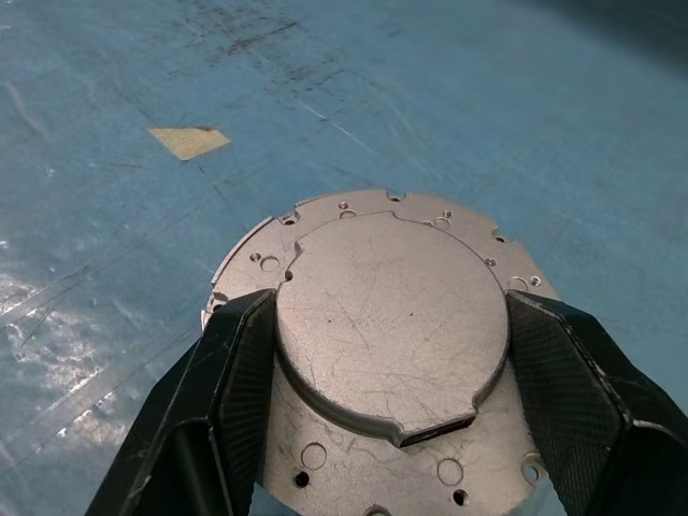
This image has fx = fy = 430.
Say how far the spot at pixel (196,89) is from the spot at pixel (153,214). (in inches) The actual distance between the spot at pixel (196,89) and the spot at pixel (153,214) is close to 3 inches.
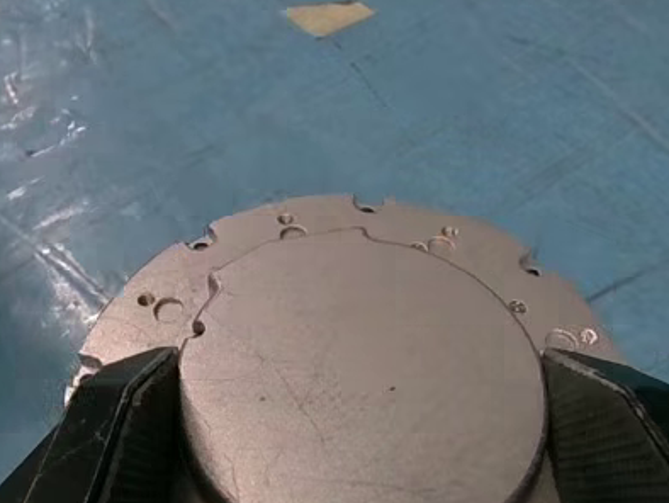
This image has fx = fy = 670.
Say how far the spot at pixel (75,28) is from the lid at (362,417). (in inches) The actual distance between the spot at pixel (75,28) and the lid at (362,417) is close to 9 inches.
